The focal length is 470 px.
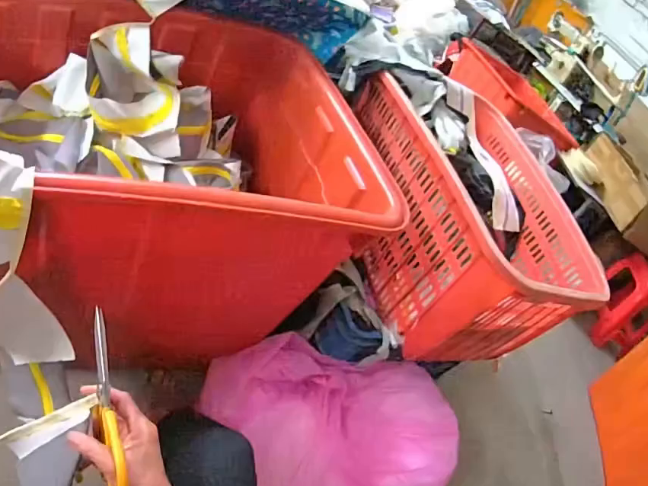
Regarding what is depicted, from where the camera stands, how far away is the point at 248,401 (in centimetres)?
88.3

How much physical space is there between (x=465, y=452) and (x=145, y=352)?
1.059 metres

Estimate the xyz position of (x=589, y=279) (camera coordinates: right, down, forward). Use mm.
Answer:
(632, 64, 959)

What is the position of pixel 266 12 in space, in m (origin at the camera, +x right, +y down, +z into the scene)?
(-0.091, -0.498, 0.929)

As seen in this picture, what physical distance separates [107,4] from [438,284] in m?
0.857

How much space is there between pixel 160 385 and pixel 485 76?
206.2cm

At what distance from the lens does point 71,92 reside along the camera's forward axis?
0.797m

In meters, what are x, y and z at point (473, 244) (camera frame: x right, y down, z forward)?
(0.256, -0.002, 0.762)

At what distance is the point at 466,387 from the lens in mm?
1405

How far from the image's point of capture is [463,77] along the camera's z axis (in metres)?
2.286

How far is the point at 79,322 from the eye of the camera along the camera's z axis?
659 millimetres

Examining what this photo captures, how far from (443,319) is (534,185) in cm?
51.6

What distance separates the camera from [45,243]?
1.710ft

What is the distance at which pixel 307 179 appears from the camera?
925 mm

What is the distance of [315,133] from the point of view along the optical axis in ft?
3.011

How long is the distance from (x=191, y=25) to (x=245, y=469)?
0.867m

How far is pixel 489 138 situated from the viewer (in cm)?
123.6
